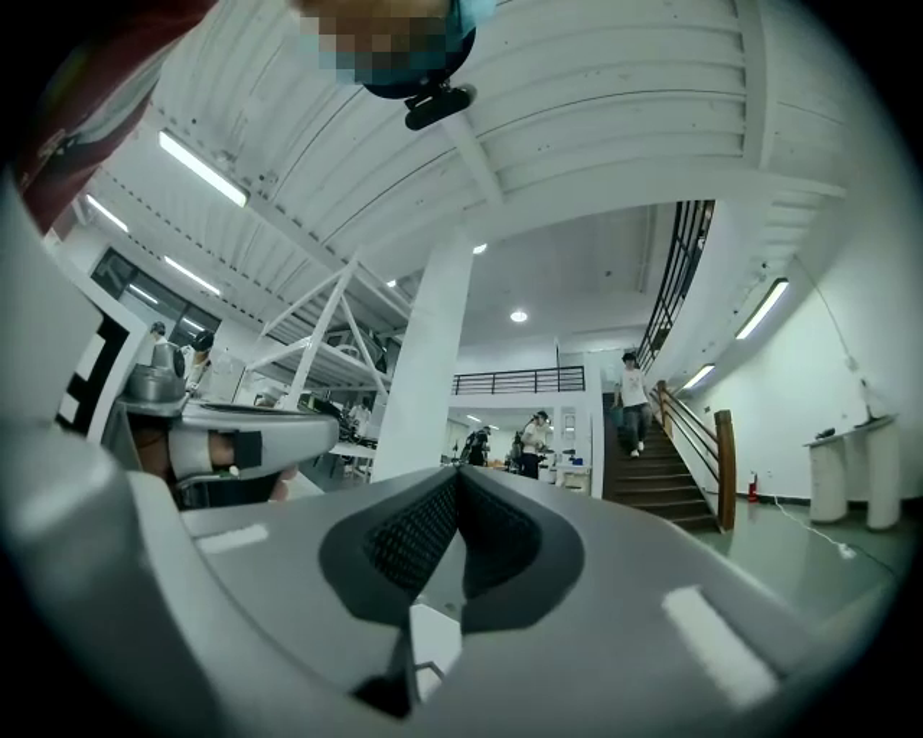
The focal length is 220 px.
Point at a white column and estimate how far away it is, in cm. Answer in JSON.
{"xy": [427, 368], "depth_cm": 108.5}
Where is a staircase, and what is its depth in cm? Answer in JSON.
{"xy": [655, 467], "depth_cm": 210.1}
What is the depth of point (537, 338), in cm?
705.1
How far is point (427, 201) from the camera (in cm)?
153.9
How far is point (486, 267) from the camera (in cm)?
538.9
